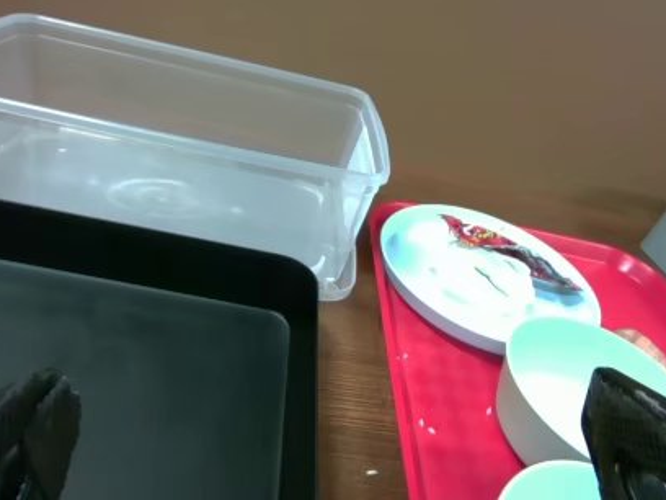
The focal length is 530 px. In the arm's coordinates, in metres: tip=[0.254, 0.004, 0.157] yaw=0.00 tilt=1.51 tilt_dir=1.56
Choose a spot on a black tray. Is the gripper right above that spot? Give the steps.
Black tray: at (53, 339)
Spot straight below the gripper: below the picture
Error right in the picture ≈ -0.118 m
Error up in the picture ≈ 0.152 m
Picture right, in the arm's axes = (cos(yaw), sin(yaw)) = (cos(0.00), sin(0.00)) = (1.000, 0.000)
Picture up, in the arm's axes = (-sin(yaw), cos(yaw)) = (0.000, 1.000)
Move = error right * picture right + error up * picture up = -0.118 * (1.000, 0.000) + 0.152 * (0.000, 1.000) = (-0.118, 0.152) m
Target = tip + move = (0.254, 0.004) + (-0.118, 0.152) = (0.136, 0.156) m
Distance to move = sqrt((-0.118)^2 + 0.152^2) = 0.192 m
Lined up (within 0.02 m)? 0.192 >= 0.02, so no
